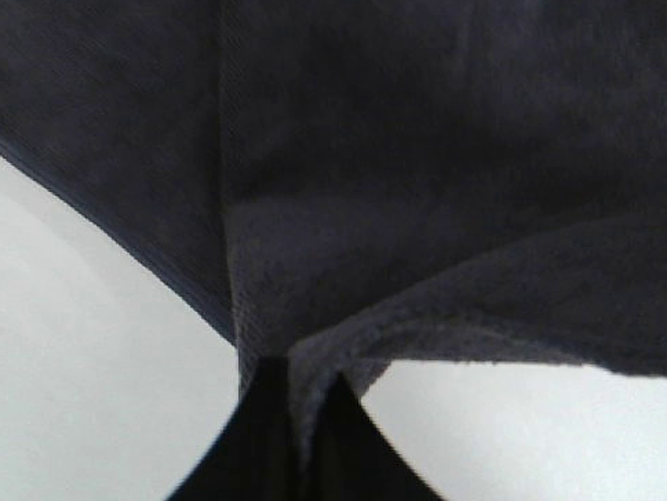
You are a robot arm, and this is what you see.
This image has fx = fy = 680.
Ranking the spot at (239, 486) and the spot at (35, 218) by distance from the camera, which comes out farther?
A: the spot at (239, 486) B: the spot at (35, 218)

B

Need depth of the spot at (641, 405) from the camera.
A: 352 millimeters B: 248 millimeters

B

Does the spot at (39, 336) lie farther from the camera than the spot at (250, 20)?
A: Yes B: No

A

Report the depth value at the spot at (33, 187).
A: 58 millimeters B: 229 millimeters C: 29 millimeters D: 115 millimeters

B

I want to know how far the spot at (119, 496) is from the camera.
A: 357 millimeters B: 502 millimeters C: 180 millimeters D: 253 millimeters

D

how far is the spot at (250, 20) from the spot at (33, 187) in real life
A: 27 millimeters B: 95 millimeters C: 42 millimeters D: 63 millimeters

B

